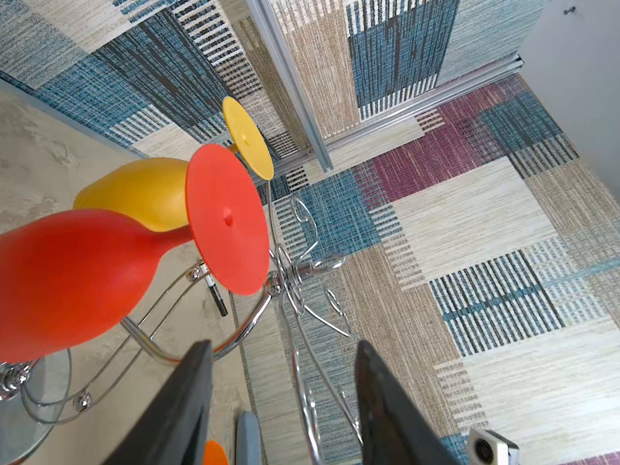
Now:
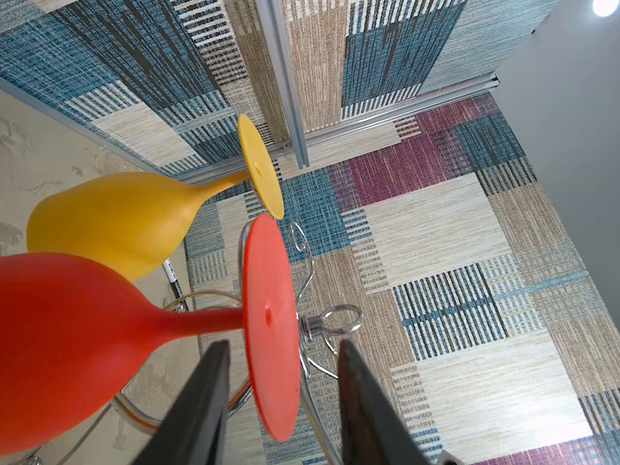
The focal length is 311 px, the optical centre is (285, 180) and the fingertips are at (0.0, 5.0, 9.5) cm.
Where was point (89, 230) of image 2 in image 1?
[115, 200]
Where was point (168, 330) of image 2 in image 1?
[161, 243]
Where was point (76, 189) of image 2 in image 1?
[108, 175]
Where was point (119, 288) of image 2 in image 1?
[126, 218]
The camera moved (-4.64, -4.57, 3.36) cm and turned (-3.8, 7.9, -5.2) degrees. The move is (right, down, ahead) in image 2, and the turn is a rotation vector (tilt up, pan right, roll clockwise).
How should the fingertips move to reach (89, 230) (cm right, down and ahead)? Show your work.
Same point in image 1: (115, 200)
Lens distortion: small
With the camera's turn undone = (115, 200) rotated by (3.8, -7.9, 5.2) degrees = (54, 161)
Parallax in y = 161 - 230 = -69 px
Pixels from centre = 161 - 180 = -19 px
Depth = (focal length * move down - pixels from centre * move ahead) / parallax = (311 * (-4.57) - (-19) * 3.36) / (-69) = (-1421.27 - (-63.84)) / (-69) = -1357.43 / (-69) = 19.7 cm
Right of the camera ≈ -12.3 cm
Down from the camera ≈ 3.0 cm
Offset = (right, down, depth) - fingertips = (-12.3, 3.0, 19.7) - (0.0, 5.0, 9.5) = (-12.3, -2.0, 10.2) cm
If I closed now, would that point be between the fingertips? no
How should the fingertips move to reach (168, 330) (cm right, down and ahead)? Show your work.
Same point in image 1: (161, 243)
Lens distortion: small
With the camera's turn undone = (161, 243) rotated by (3.8, -7.9, 5.2) degrees = (105, 211)
Parallax in y = 211 - 330 = -119 px
Pixels from centre = 211 - 180 = 31 px
Depth = (focal length * move down - pixels from centre * move ahead) / parallax = (311 * (-4.57) - 31 * 3.36) / (-119) = (-1421.27 - 104.16) / (-119) = -1525.43 / (-119) = 12.8 cm
Right of the camera ≈ -4.8 cm
Down from the camera ≈ 5.8 cm
Offset = (right, down, depth) - fingertips = (-4.8, 5.8, 12.8) - (0.0, 5.0, 9.5) = (-4.8, 0.8, 3.3) cm
If I closed now, would that point be between the fingertips? no
